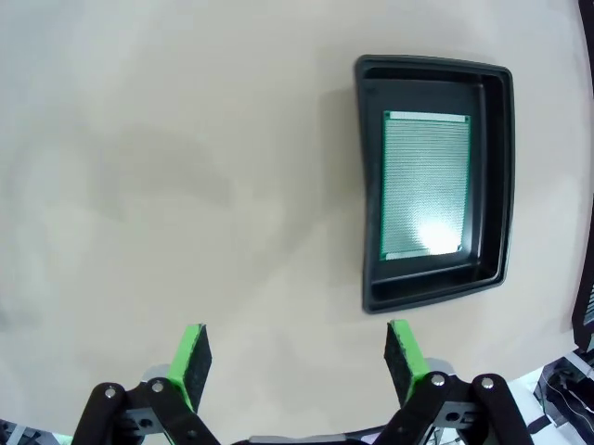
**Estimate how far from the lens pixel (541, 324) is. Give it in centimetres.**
It's about 32.7 centimetres away.

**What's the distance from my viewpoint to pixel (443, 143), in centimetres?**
The camera is 24.9 centimetres from pixel (443, 143).

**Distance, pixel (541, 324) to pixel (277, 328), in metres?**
Best guess: 0.331 metres.

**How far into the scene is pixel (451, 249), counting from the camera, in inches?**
10.9 inches or so.

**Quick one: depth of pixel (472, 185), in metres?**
Maybe 0.262 metres.

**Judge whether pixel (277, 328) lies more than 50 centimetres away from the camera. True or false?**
false

